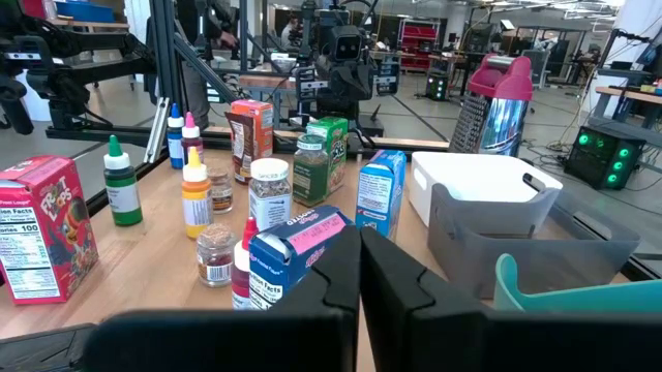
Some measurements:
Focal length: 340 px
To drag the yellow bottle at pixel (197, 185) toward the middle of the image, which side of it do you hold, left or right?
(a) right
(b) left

(a) right

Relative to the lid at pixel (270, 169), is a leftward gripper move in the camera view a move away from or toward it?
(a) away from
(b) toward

(b) toward

